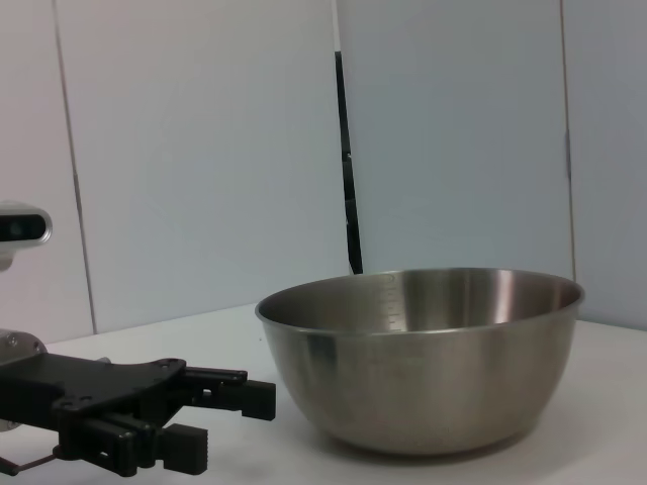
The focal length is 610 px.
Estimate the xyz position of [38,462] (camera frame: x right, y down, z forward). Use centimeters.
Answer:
(-19.9, 14.9, 42.2)

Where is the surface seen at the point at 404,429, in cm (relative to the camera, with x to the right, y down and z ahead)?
(4.3, 10.7, 35.3)

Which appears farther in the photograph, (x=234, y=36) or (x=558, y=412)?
(x=234, y=36)

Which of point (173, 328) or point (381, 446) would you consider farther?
point (173, 328)

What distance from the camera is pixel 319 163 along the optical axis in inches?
38.60

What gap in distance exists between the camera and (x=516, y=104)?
705 millimetres

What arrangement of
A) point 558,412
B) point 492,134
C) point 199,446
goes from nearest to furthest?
point 199,446
point 558,412
point 492,134

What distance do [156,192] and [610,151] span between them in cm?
56.7

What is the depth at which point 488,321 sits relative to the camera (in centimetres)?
50.2

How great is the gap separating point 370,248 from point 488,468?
0.653m

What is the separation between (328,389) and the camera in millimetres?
365

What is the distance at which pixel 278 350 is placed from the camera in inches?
15.31

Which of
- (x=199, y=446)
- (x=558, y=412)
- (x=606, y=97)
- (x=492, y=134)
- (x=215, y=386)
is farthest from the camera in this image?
(x=492, y=134)

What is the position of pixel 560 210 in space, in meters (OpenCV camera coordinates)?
(0.253, -0.037, 0.678)

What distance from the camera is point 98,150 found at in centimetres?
80.1

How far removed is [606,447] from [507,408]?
0.079 metres

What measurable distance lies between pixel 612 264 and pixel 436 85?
0.325 meters

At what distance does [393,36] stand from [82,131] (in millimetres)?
438

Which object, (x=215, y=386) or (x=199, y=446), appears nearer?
(x=199, y=446)

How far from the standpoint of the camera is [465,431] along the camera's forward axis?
1.162ft

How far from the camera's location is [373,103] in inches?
36.58

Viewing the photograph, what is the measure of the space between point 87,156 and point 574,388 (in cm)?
63.5

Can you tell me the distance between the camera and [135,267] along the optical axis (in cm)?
84.2
